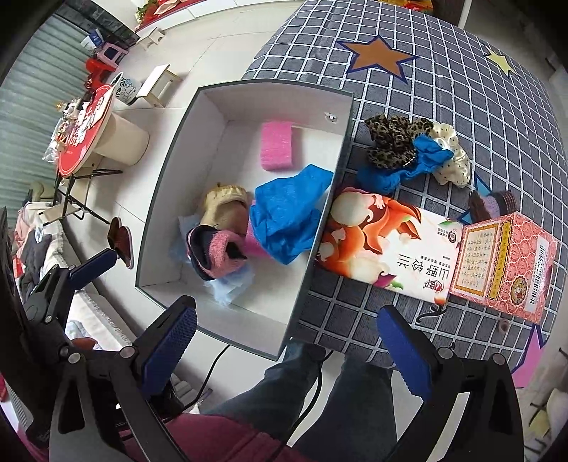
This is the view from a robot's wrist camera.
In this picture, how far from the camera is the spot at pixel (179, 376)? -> 987 mm
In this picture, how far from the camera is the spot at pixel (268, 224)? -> 227 mm
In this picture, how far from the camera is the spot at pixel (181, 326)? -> 89 mm
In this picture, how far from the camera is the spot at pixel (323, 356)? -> 700 mm
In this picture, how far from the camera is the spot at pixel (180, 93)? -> 1084 mm
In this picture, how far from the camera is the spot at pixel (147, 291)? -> 233 mm
